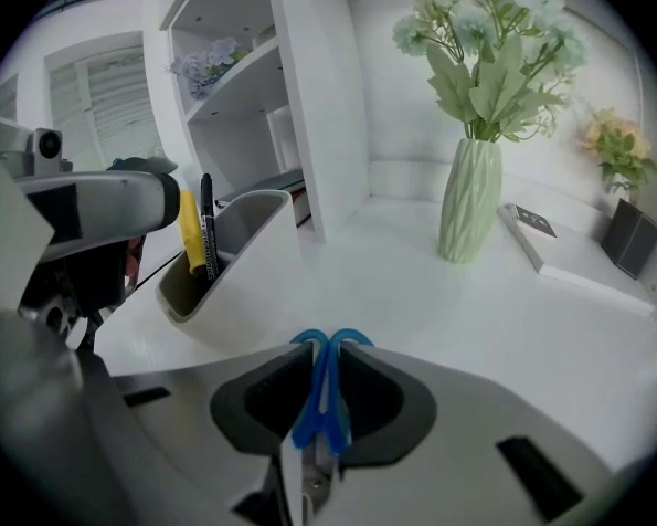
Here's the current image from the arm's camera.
Does the pen near (208, 228) or the holder near (247, 256) sit farther from the camera? Return JSON.
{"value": "pen"}
The pen near (208, 228) from the holder near (247, 256), distance? Report lengths in m. Return JSON.
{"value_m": 0.06}
Estimate the distance from the camera to the surface at (330, 266). Report lengths in m. Return JSON.
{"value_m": 0.20}
I'm trying to tell which is farther from the camera, the surface at (191, 303) or the surface at (348, 154). Return JSON.
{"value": "surface at (348, 154)"}
Say which is more distant from the camera: the surface at (352, 308) or the surface at (435, 340). Return JSON.
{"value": "surface at (352, 308)"}
